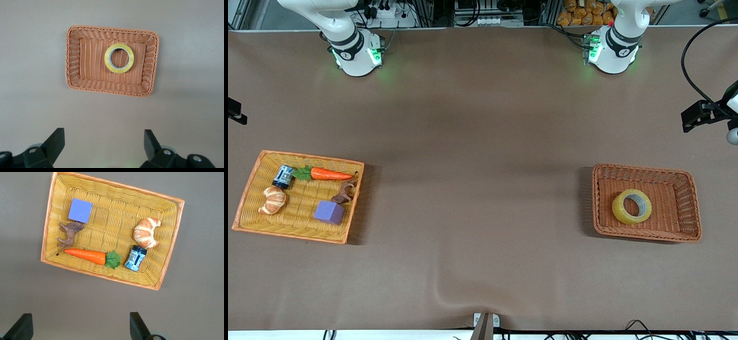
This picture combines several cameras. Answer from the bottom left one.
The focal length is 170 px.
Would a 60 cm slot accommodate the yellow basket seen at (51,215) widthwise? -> Yep.
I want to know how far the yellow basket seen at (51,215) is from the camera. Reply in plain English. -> Along the camera's viewing axis, the yellow basket seen at (51,215) is 49.8 cm out.
